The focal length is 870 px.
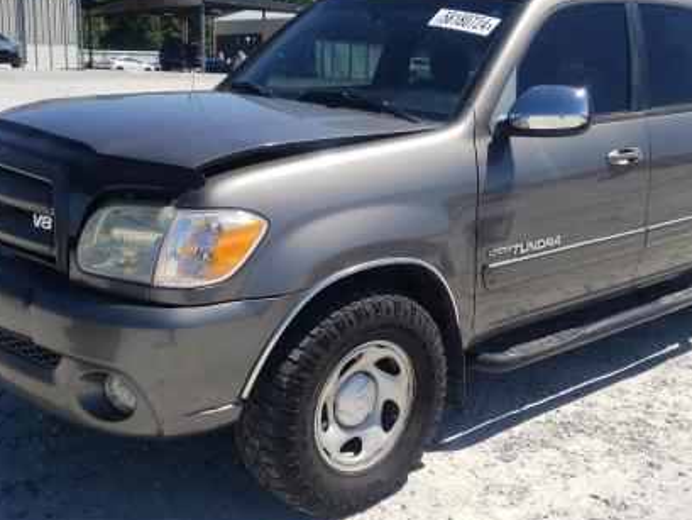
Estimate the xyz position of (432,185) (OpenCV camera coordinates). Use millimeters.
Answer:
(309, -266, 3107)

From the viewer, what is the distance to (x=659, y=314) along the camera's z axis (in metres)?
4.31

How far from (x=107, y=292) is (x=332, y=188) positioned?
764 millimetres

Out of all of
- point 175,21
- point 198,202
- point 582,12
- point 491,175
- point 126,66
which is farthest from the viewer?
point 175,21

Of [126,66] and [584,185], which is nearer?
[584,185]

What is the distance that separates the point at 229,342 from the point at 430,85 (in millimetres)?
1503

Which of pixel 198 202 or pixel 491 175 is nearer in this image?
pixel 198 202

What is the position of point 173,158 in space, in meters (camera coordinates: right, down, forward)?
(-0.52, -0.31, 2.69)

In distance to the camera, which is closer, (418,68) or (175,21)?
(418,68)

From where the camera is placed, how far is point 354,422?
3.12m

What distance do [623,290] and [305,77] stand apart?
6.02 ft

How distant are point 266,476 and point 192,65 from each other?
47557 millimetres

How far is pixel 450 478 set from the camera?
11.2 ft

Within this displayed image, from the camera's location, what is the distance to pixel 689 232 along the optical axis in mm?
4380

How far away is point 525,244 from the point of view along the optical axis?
3.47 m

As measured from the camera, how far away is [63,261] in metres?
2.76

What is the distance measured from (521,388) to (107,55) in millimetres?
51176

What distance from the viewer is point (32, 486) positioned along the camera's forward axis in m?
3.27

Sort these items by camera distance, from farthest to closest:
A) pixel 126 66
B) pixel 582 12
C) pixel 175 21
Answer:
pixel 175 21
pixel 126 66
pixel 582 12

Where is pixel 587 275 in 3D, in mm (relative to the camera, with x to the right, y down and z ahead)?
(1083, 68, 3861)

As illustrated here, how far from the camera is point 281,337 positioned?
283 centimetres

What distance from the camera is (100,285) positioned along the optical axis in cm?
267

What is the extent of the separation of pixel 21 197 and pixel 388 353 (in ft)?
4.41
